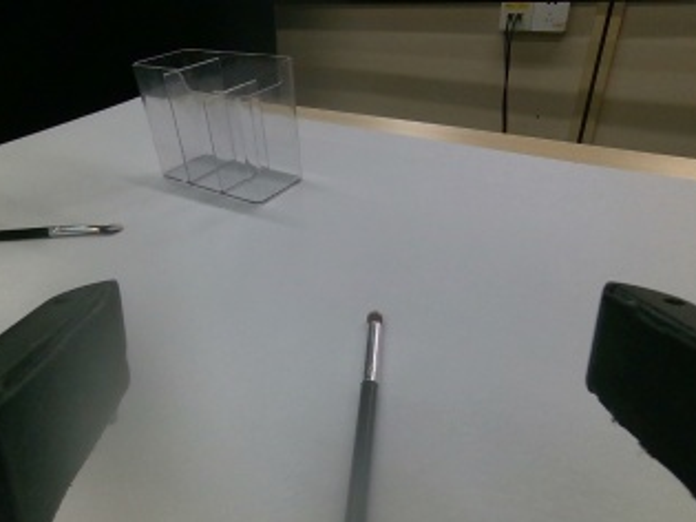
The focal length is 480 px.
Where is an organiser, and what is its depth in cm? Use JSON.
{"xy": [233, 96], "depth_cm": 33.7}
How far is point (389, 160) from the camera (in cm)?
43.5
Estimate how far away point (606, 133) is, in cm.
135.9
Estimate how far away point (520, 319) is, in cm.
24.7
